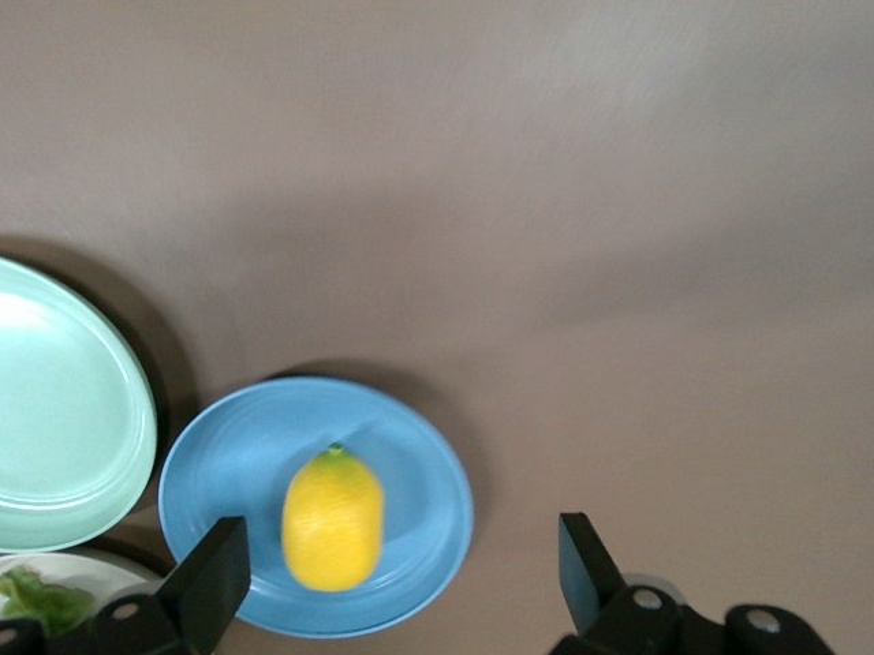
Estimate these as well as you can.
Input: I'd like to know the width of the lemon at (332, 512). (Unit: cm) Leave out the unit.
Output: 5.9
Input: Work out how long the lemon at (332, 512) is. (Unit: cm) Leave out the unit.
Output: 8.6
